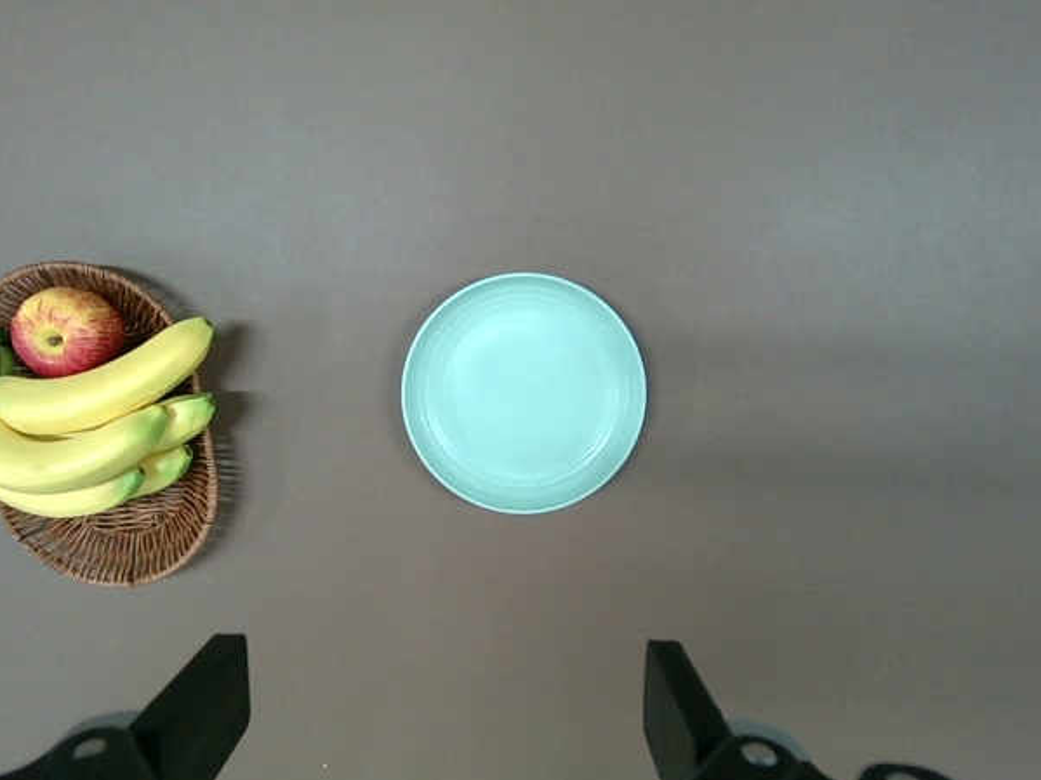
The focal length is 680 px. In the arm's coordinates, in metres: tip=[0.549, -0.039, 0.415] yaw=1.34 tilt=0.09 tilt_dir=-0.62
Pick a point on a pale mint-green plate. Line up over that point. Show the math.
Pale mint-green plate: at (525, 386)
Where the gripper would land: (495, 412)
Offset right in the picture: about 0.026 m
Offset up in the picture: about 0.021 m
Picture right, in the arm's axes = (cos(yaw), sin(yaw)) = (cos(1.34), sin(1.34)) = (0.229, 0.973)
Picture up, in the arm's axes = (-sin(yaw), cos(yaw)) = (-0.973, 0.229)
Move = offset right * picture right + offset up * picture up = 0.026 * (0.229, 0.973) + 0.021 * (-0.973, 0.229) = (-0.014, 0.030) m
Target = tip + move = (0.549, -0.039) + (-0.014, 0.030) = (0.535, -0.009) m
Length of the move = sqrt((-0.014)^2 + 0.030^2) = 0.033 m
Lined up before moving (within 0.02 m)? 0.033 >= 0.02, so no
